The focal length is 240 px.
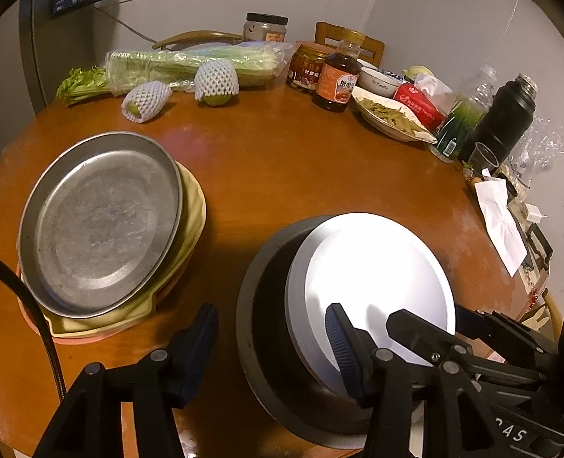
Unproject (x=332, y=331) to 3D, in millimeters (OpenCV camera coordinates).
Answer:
(24, 48, 104)

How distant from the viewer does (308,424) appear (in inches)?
3.22

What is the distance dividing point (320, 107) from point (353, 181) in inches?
7.35

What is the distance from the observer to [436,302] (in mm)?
125

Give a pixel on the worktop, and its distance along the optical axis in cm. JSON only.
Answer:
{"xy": [276, 169], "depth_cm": 24.2}

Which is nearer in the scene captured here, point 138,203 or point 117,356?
point 117,356

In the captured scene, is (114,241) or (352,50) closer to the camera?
(114,241)

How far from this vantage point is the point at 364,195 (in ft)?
0.824

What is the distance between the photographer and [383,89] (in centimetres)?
44.9

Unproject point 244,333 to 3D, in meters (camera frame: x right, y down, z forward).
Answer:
(-0.017, 0.049, 0.103)

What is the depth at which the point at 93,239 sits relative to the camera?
0.417ft

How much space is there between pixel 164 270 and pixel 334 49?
48.4cm

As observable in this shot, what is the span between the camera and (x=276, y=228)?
0.651 feet

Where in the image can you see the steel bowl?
(272, 348)

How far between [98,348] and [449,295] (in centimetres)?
23.4

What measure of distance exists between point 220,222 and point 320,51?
1.158ft

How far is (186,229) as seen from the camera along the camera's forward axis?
131 millimetres

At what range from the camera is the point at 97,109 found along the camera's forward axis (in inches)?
10.42

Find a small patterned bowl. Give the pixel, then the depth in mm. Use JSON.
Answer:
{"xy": [377, 82], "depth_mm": 442}

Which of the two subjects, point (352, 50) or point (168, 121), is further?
point (352, 50)
